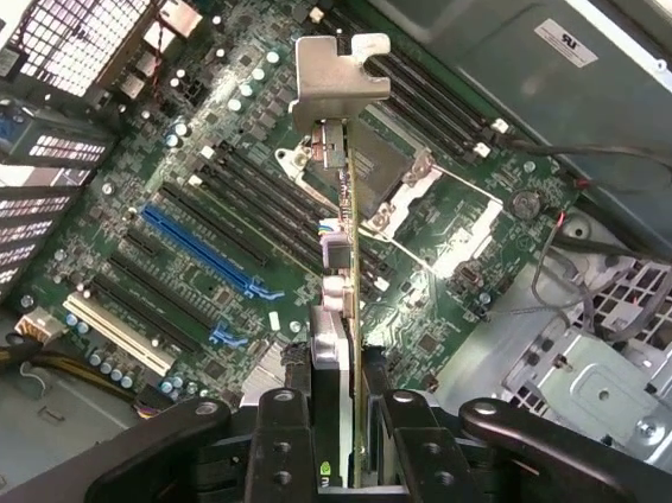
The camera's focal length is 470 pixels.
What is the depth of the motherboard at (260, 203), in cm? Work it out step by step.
True size ≈ 30.0 cm
Opposite edges: (117, 95), (455, 351)
Size in the image = sqrt((455 - 117)^2 + (351 - 95)^2) = 424 px
Depth = focal length * true size / size in the image = 470 * 30.0 / 424 = 33.3 cm
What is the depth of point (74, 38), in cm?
23.7
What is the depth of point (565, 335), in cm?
27.3
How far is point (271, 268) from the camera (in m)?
0.334
